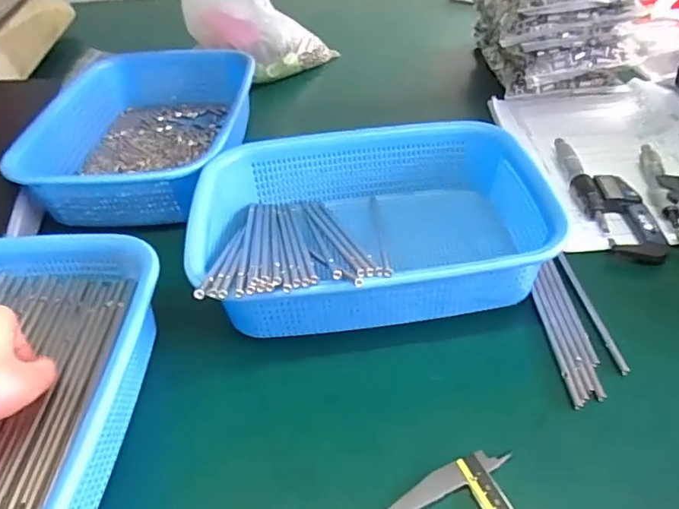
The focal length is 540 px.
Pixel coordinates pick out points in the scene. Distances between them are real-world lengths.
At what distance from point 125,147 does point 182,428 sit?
384 millimetres

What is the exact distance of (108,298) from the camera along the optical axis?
424 mm

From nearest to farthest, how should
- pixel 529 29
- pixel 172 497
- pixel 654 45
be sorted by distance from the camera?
pixel 172 497, pixel 529 29, pixel 654 45

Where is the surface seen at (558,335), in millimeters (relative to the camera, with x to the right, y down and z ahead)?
(165, 61, 401)

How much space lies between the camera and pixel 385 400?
1.277 feet

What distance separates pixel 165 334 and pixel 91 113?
1.128 feet

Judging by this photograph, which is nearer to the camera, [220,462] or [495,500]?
[495,500]

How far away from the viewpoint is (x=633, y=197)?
0.485m

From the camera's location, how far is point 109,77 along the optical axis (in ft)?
2.189

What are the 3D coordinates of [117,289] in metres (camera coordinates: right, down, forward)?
(-0.170, 0.027, 0.428)

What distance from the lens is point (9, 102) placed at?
31.95 inches

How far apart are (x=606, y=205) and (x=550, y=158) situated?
9.9 centimetres

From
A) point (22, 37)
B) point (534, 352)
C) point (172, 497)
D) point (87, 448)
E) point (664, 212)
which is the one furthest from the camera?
point (22, 37)

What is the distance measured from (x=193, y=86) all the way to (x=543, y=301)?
0.520 meters

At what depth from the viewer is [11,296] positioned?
42.6cm

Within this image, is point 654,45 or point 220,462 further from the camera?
point 654,45

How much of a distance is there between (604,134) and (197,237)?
1.496 feet

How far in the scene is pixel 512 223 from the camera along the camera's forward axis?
47.1 centimetres

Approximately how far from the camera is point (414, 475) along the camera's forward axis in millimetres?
337

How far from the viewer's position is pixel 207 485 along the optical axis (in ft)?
1.161

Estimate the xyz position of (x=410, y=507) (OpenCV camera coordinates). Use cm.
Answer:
(4.3, 15.0, 31.9)

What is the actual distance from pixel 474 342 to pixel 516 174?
0.155m

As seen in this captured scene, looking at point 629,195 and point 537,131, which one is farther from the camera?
point 537,131
